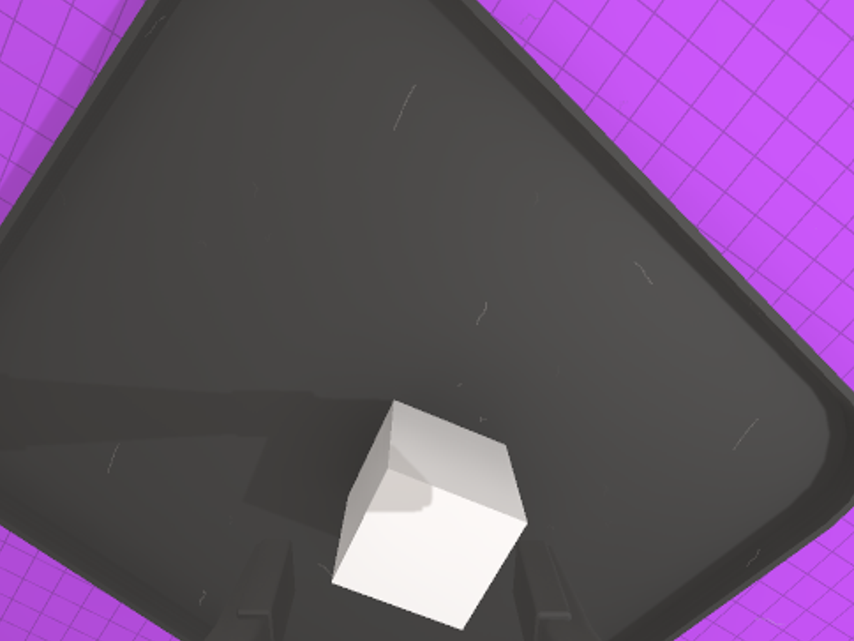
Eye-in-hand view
Q: Which is nearer the gripper: the tray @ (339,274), or the cube?
A: Go with the cube.
